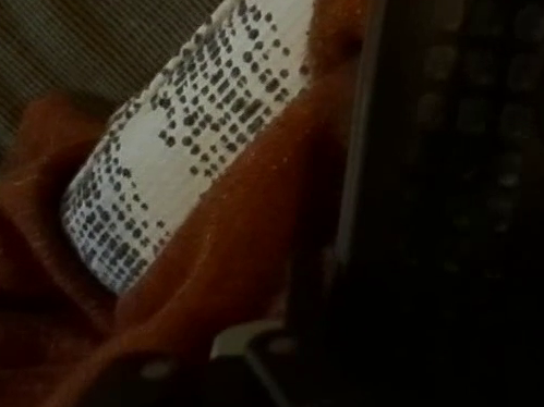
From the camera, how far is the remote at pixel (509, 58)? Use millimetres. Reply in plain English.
The remote at pixel (509, 58) sits 142 mm from the camera.
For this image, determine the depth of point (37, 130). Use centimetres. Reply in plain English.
The z-distance from the camera to point (37, 130) is 57.3 cm.
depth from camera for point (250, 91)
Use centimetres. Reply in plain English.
The estimated depth of point (250, 91) from the camera is 38.8 cm.
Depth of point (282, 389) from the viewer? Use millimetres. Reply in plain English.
From where the picture was taken, point (282, 389) is about 111 mm away.
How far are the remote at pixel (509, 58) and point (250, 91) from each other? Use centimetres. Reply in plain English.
Straight-line distance, the remote at pixel (509, 58) to point (250, 91): 25.3 cm.
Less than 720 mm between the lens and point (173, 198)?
Yes
